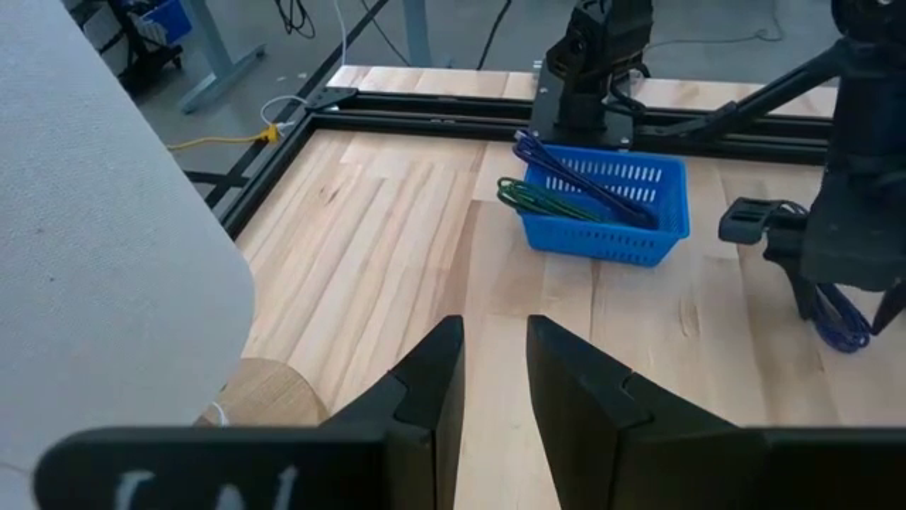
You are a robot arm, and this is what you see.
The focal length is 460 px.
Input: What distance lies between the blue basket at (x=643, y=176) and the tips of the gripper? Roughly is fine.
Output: about 43 cm
